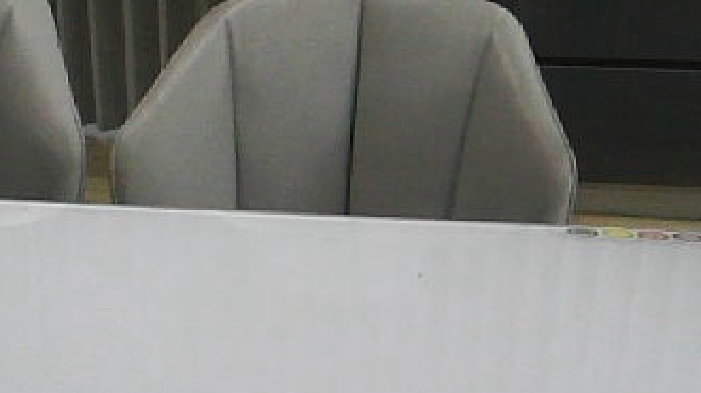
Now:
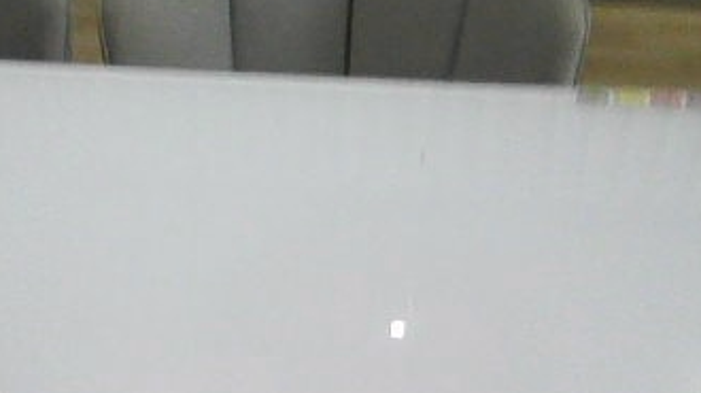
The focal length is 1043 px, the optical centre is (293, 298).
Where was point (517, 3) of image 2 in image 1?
[508, 157]
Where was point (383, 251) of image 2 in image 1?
[383, 350]
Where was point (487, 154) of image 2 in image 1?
[484, 273]
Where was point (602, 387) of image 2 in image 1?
out of view
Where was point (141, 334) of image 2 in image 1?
out of view
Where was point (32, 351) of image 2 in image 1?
out of view
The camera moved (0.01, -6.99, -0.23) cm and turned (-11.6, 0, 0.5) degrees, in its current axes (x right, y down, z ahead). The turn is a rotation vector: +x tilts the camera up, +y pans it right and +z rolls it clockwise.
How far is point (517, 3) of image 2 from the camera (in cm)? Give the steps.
In image 1: (508, 157)
Lens distortion: small
Corrected for the turn = (508, 157) rotated by (11.6, 0, -0.5) degrees = (517, -69)
Shift in y = -69 - 3 = -72 px
Pixels from centre = -69 - 298 = -367 px
Depth = (focal length * move down - pixels from centre * move ahead) / shift = (1043 * (-6.99) - (-367) * (-0.23)) / (-72) = (-7290.57 - 84.41) / (-72) = -7374.98 / (-72) = 102.4 cm
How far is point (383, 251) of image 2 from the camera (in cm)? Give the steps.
In image 1: (383, 350)
Lens distortion: small
Corrected for the turn = (383, 350) rotated by (11.6, 0, -0.5) degrees = (383, 137)
Shift in y = 137 - 251 = -114 px
Pixels from centre = 137 - 298 = -161 px
Depth = (focal length * move down - pixels from centre * move ahead) / shift = (1043 * (-6.99) - (-161) * (-0.23)) / (-114) = (-7290.57 - 37.03) / (-114) = -7327.6 / (-114) = 64.3 cm
